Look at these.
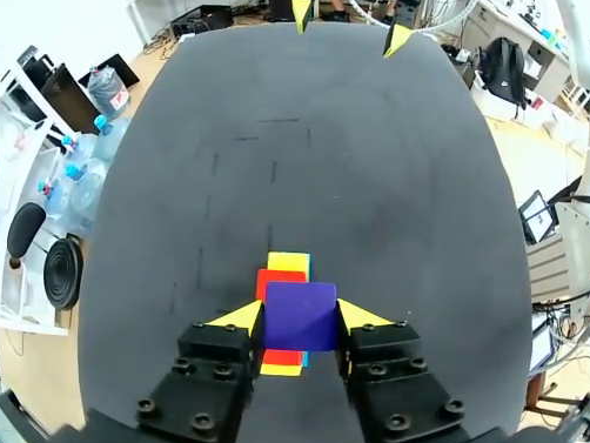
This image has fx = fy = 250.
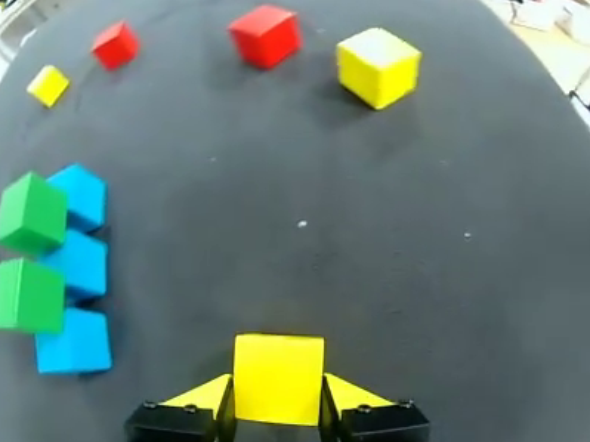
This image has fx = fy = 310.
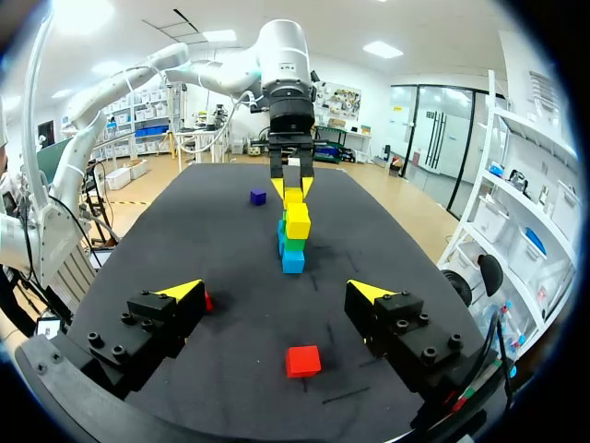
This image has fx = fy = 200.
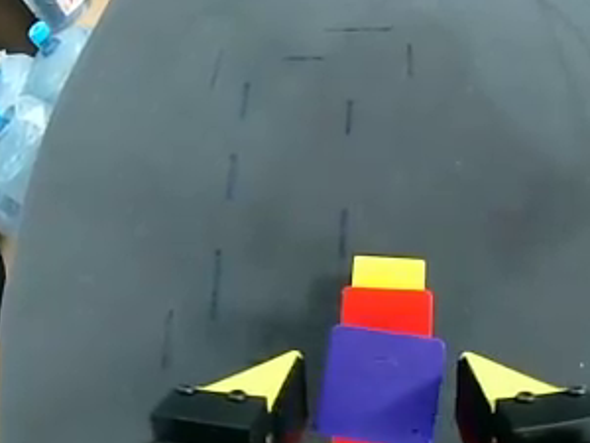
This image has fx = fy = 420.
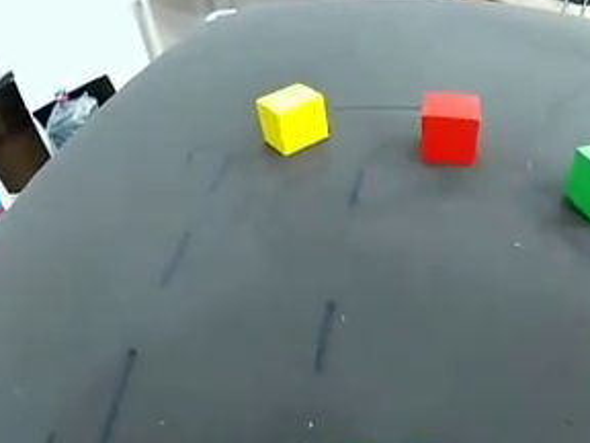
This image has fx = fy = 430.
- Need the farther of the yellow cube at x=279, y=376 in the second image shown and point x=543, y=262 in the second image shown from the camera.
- Point x=543, y=262 in the second image shown.
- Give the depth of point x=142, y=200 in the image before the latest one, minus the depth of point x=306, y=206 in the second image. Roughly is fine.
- 162 millimetres.
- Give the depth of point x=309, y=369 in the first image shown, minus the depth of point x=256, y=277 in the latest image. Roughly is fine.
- 41 millimetres.
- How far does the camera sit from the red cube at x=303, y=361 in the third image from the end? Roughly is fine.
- Approx. 153 millimetres.
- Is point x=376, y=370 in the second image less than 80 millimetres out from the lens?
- No.
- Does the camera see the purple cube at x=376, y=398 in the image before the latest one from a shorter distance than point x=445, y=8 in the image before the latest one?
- Yes.
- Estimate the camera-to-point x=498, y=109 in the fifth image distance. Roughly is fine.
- Approx. 270 millimetres.
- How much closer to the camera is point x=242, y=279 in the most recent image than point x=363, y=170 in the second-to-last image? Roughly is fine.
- 90 millimetres.
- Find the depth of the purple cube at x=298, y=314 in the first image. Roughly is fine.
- Approx. 98 millimetres.
